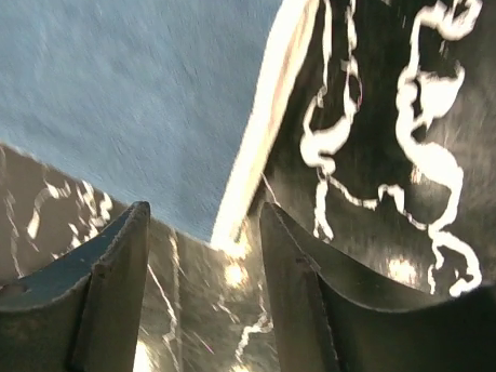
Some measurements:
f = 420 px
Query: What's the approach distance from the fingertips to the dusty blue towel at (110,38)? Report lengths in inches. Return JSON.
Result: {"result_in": 3.4}
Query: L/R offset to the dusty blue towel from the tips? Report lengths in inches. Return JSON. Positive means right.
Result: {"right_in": -1.7}
